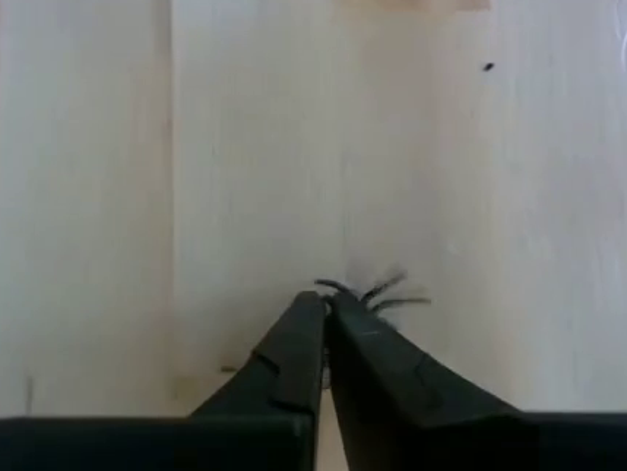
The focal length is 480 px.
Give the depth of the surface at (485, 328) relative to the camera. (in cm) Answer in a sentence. The estimated depth of the surface at (485, 328) from the camera is 12.2 cm.
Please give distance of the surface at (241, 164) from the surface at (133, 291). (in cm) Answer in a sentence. Measured in 3D, the distance from the surface at (241, 164) to the surface at (133, 291) is 4.2 cm.
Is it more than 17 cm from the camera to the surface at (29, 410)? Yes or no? no
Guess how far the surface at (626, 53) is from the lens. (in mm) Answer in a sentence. Along the camera's viewing axis, the surface at (626, 53) is 139 mm out.
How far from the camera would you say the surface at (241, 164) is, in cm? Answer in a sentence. The distance from the camera to the surface at (241, 164) is 12.3 cm.
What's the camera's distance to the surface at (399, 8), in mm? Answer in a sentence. From the lens, the surface at (399, 8) is about 135 mm away.
